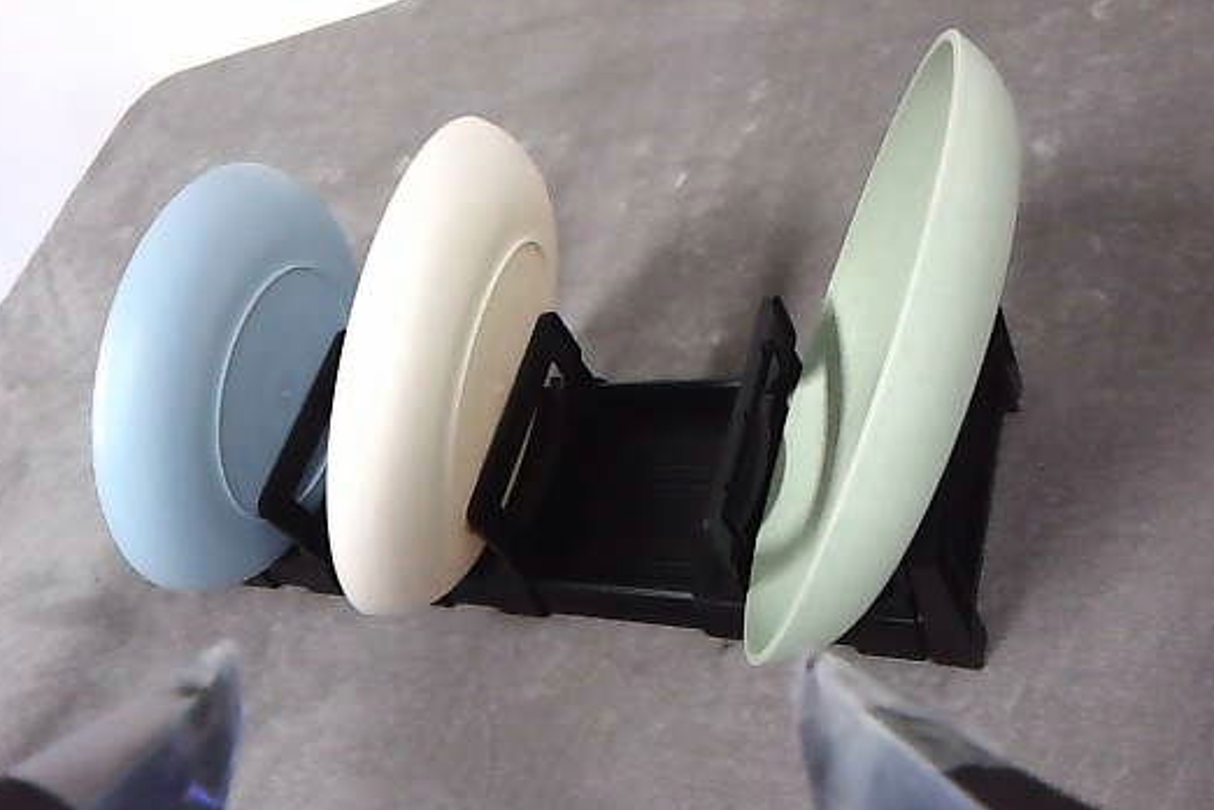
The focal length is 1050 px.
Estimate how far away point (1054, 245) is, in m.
0.43
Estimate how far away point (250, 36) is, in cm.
94.2
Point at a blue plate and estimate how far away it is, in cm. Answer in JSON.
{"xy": [203, 378], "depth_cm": 42.2}
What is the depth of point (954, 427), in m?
0.25
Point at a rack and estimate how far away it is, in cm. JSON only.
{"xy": [636, 496], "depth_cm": 46.5}
